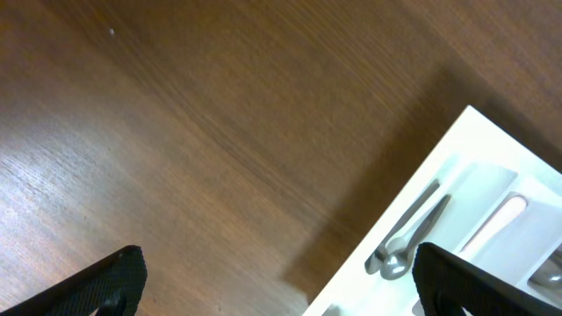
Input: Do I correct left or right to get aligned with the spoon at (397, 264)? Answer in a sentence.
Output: The lateral correction needed for the spoon at (397, 264) is to the right.
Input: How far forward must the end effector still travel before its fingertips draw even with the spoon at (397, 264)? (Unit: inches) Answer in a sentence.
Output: Projected onto the approach axis, the distance from the fingertips to the spoon at (397, 264) comes to 7.5 in.
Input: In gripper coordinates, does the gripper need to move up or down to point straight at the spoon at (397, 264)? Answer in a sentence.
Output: In the gripper's frame, the vertical direction toward the spoon at (397, 264) is down.
